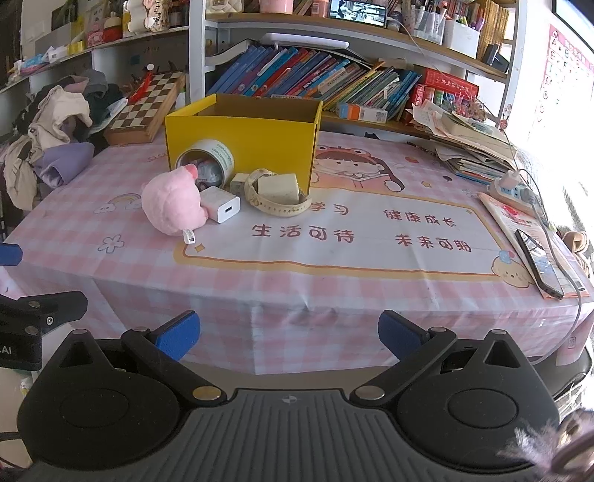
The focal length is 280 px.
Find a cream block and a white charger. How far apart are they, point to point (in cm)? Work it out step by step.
Cream block: pixel (278, 187), depth ≈ 37.0 cm
White charger: pixel (222, 207), depth ≈ 35.2 cm
Gap across the image ≈ 7.8 cm
Depth gap = 37.0 − 35.2 = 1.8 cm
Total distance = √(gap across the image² + depth gap²) = √(7.8² + 1.8²) = 8.0 cm
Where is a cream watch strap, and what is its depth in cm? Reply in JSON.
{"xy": [278, 206], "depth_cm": 36.9}
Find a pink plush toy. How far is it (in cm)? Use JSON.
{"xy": [171, 206], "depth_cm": 29.7}
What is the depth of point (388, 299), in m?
0.285
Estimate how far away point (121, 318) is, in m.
0.324
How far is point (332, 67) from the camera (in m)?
0.675
